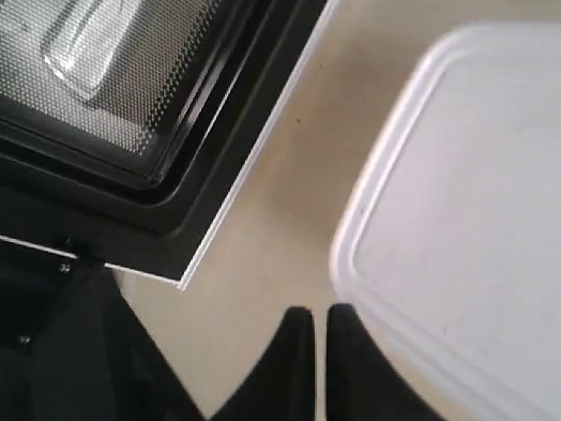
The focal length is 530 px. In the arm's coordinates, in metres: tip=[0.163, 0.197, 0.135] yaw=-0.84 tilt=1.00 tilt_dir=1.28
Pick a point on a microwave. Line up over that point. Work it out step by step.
Microwave: pixel (133, 87)
Where the gripper would land: (532, 405)
Error right in the picture: about -0.176 m
Error up in the picture: about 0.182 m
Picture right, in the arm's axes = (cos(yaw), sin(yaw)) = (cos(-0.84), sin(-0.84)) = (0.667, -0.745)
Picture up, in the arm's axes = (-sin(yaw), cos(yaw)) = (0.745, 0.667)
Move = error right * picture right + error up * picture up = -0.176 * (0.667, -0.745) + 0.182 * (0.745, 0.667) = (0.018, 0.253) m
Target = tip + move = (0.163, 0.197) + (0.018, 0.253) = (0.181, 0.450) m
Length of the move = sqrt(0.018^2 + 0.253^2) = 0.254 m
Lined up before moving (within 0.02 m)? 0.254 >= 0.02, so no
